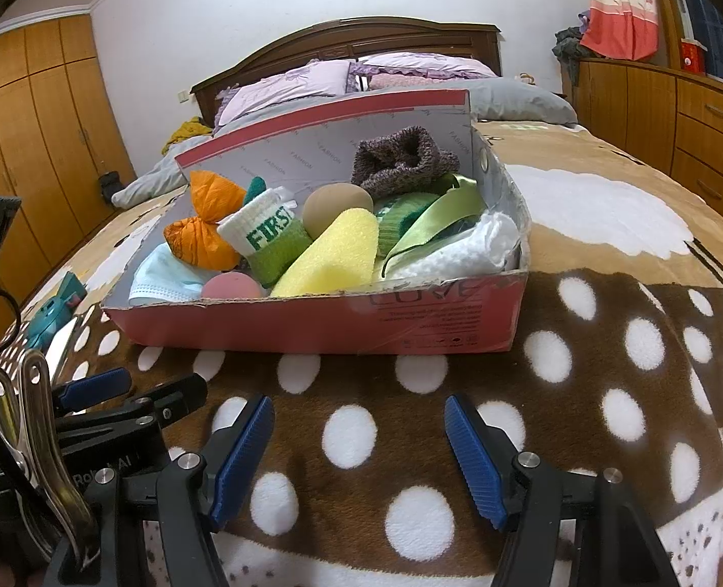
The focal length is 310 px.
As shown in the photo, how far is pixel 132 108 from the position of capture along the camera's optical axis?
5.819 ft

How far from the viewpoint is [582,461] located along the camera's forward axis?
0.091 metres

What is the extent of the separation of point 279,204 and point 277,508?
169 mm

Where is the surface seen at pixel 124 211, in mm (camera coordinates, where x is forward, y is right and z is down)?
(991, -973, -361)

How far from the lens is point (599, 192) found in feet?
0.903

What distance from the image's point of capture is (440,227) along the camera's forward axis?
0.430 ft

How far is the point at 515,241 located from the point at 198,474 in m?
0.136

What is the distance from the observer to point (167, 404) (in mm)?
114

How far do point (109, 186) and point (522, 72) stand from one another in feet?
10.295

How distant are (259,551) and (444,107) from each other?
288 millimetres

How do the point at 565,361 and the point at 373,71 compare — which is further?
the point at 373,71

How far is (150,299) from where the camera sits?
0.531 feet

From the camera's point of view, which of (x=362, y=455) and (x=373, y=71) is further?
(x=373, y=71)

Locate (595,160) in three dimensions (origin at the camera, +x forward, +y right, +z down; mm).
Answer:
(384, 393, -235)

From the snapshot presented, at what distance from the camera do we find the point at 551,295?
15.9 cm

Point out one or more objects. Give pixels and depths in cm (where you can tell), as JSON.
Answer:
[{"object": "white cloth", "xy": [467, 250], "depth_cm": 10.9}, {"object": "tan ball", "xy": [335, 209]}, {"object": "brown knitted sock", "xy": [401, 159], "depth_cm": 17.6}, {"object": "pink ball", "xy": [230, 285], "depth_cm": 16.6}, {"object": "yellow sponge", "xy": [329, 259], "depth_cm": 14.1}, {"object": "pink cardboard box", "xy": [309, 325], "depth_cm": 14.3}]

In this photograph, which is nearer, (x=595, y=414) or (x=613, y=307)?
(x=595, y=414)

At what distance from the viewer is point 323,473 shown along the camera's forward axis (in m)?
0.120
